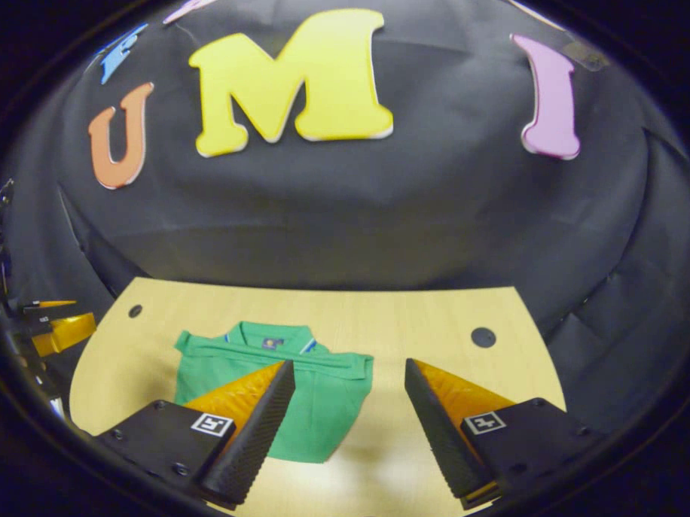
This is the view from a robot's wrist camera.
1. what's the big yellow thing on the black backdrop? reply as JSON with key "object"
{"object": "letter M"}
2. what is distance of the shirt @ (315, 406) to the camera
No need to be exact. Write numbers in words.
thirty centimetres
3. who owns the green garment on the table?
Can't tell who owns it from the photo.
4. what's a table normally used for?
It's normally used as a flat surface to put things on or work at.
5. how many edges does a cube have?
A cube has 12 edges.
